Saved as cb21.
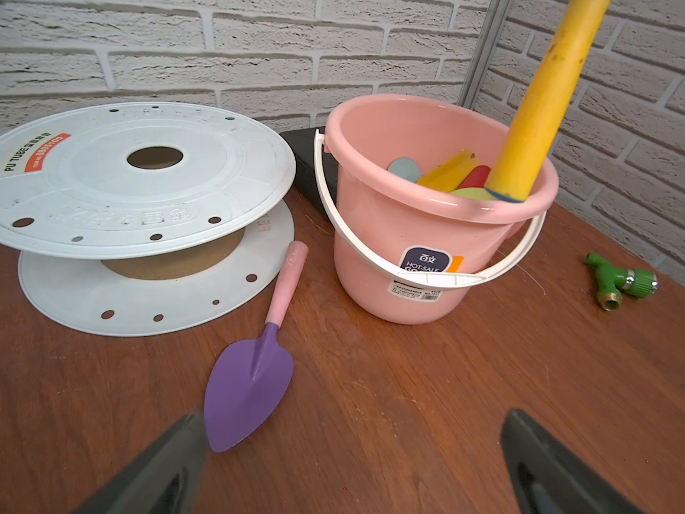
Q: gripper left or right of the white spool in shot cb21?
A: right
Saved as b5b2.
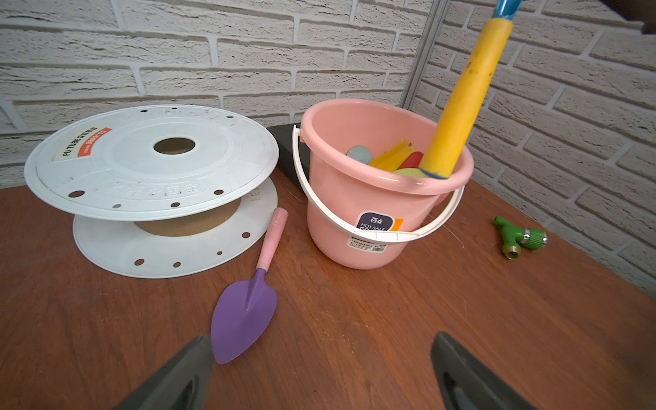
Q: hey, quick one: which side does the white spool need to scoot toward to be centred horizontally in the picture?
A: right
